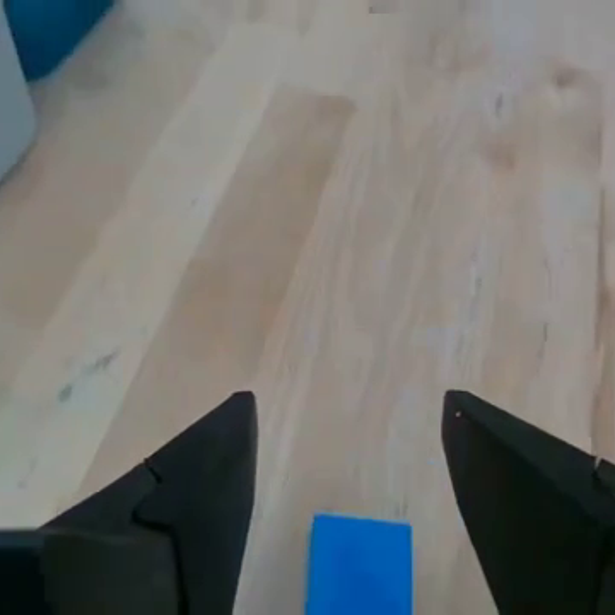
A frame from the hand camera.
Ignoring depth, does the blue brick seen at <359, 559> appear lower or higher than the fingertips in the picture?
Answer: lower
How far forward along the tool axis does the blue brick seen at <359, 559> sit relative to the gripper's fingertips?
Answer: about 3.8 centimeters
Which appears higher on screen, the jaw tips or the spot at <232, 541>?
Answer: the jaw tips
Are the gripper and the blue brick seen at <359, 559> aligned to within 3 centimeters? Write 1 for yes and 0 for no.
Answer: 0
